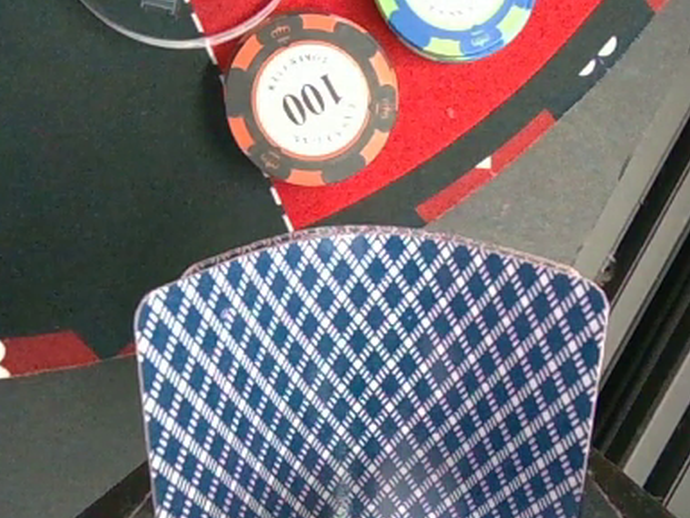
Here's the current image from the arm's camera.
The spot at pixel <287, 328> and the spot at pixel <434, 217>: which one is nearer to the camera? spot at pixel <287, 328>
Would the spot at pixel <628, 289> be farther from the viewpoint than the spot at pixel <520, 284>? yes
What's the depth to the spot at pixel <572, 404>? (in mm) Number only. 78
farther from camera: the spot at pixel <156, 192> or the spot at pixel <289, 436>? spot at pixel <156, 192>
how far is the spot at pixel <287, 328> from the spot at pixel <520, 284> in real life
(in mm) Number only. 26
